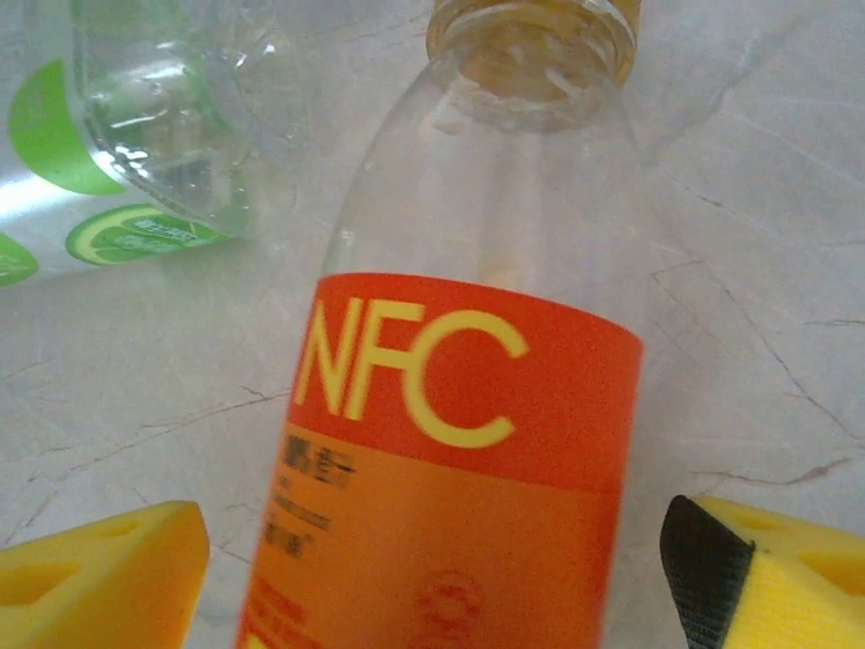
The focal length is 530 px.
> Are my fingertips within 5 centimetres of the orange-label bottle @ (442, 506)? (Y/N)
Y
